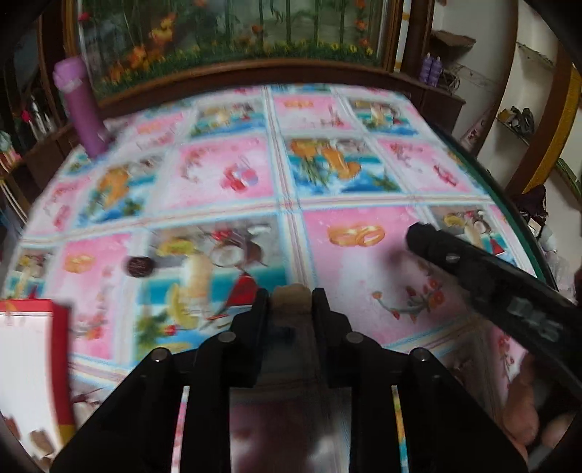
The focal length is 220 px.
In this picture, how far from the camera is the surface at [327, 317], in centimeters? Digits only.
9.1
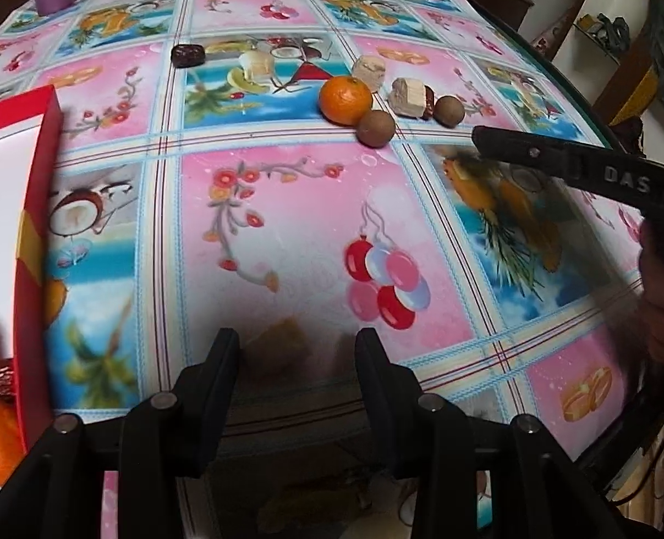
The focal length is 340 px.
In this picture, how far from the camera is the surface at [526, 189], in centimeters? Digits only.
20.8
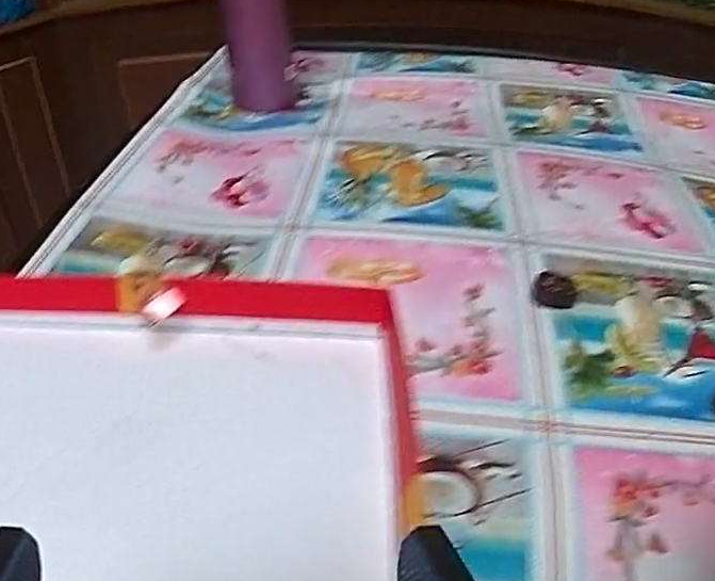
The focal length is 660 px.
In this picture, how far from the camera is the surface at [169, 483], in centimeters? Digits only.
24.1
